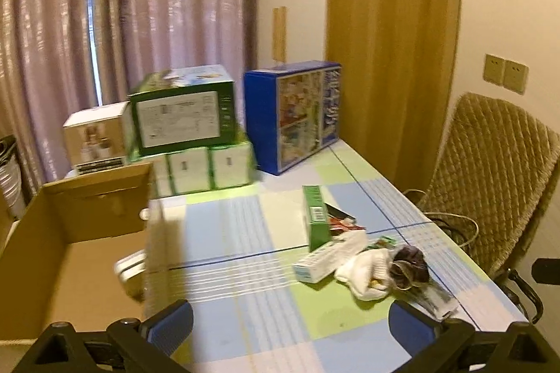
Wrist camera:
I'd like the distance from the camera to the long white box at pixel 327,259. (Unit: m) 0.437
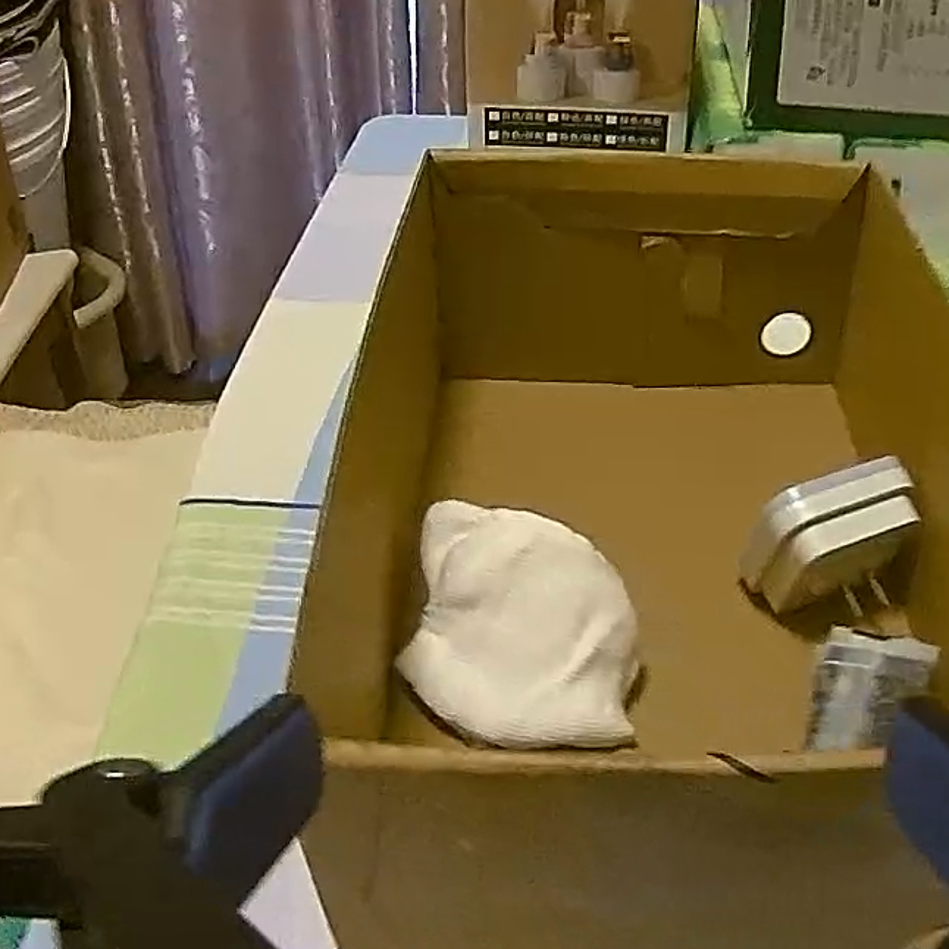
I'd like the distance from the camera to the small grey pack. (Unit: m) 0.380
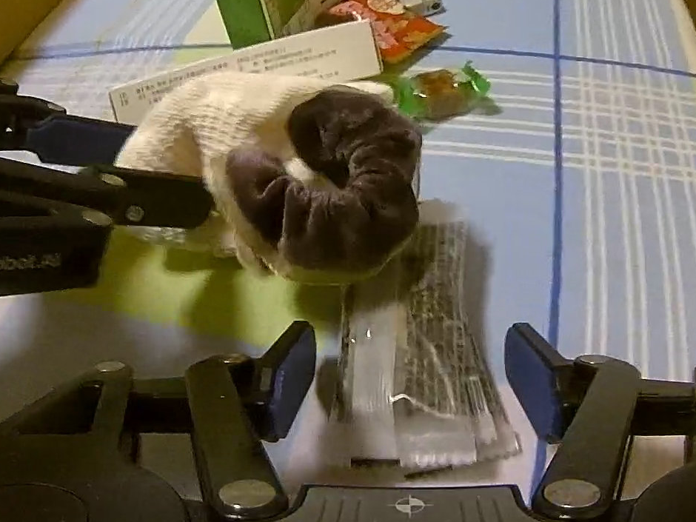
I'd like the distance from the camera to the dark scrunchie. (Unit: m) 0.154
